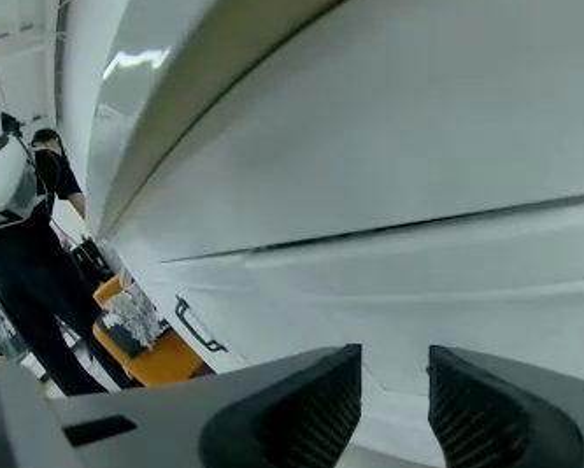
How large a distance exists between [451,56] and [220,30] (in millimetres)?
72

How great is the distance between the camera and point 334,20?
2.77 inches

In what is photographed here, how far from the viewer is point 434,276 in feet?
0.350

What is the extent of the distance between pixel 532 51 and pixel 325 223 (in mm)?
109

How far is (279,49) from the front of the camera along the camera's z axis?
89mm

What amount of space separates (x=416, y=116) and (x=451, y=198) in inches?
1.28

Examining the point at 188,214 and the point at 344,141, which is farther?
the point at 188,214

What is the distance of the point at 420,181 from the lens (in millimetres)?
85

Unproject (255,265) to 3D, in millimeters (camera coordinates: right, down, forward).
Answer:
(-27, 23, 205)

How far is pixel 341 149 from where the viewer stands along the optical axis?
0.099 meters

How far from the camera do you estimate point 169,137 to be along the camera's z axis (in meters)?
0.155

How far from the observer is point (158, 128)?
0.142 meters

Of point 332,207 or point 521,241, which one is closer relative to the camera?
point 521,241

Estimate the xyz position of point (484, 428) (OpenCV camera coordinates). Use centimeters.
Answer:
(5.3, 6.4, 5.7)

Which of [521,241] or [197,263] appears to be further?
[197,263]

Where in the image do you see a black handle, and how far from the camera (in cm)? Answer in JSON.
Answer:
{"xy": [200, 330], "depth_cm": 52.0}

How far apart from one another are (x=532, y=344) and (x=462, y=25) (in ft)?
0.479

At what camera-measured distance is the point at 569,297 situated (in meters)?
0.066
